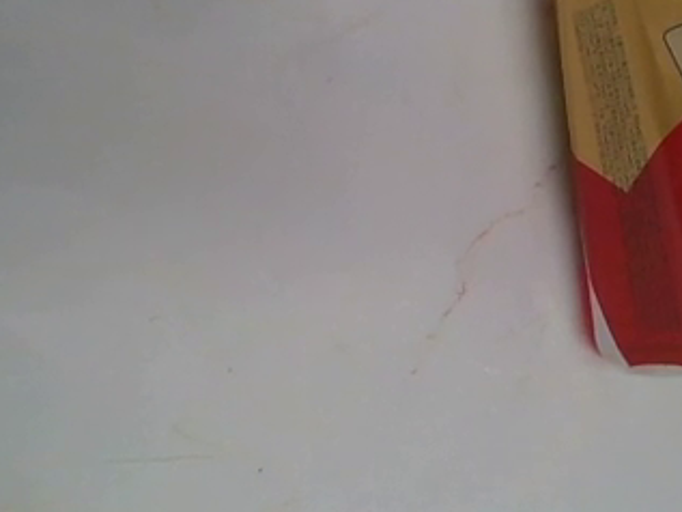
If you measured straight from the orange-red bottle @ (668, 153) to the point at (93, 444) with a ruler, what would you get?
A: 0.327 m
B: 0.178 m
B: 0.178 m
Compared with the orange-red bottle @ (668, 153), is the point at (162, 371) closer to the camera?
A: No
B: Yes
B: Yes
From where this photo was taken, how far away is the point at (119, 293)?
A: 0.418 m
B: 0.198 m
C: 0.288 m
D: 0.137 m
B: 0.198 m
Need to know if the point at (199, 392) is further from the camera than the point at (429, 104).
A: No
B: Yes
A: No
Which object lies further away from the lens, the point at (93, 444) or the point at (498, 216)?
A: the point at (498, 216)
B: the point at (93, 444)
A: the point at (498, 216)
